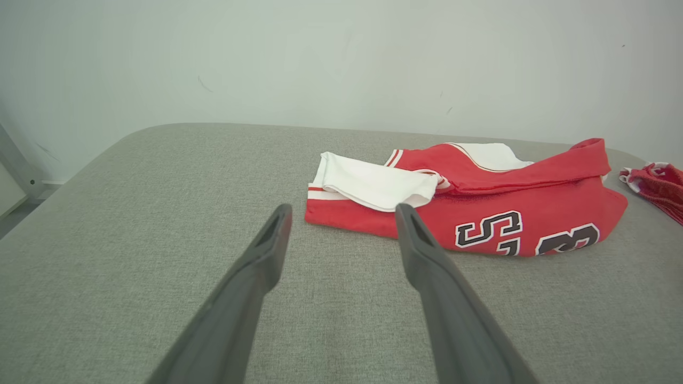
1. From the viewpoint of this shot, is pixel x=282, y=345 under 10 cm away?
no
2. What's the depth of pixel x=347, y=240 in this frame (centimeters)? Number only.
24.9
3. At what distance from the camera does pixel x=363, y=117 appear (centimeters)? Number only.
62.8
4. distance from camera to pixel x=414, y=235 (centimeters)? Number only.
8.6
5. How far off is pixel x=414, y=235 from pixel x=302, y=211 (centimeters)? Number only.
19.9
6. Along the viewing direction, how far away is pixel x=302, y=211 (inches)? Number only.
10.8
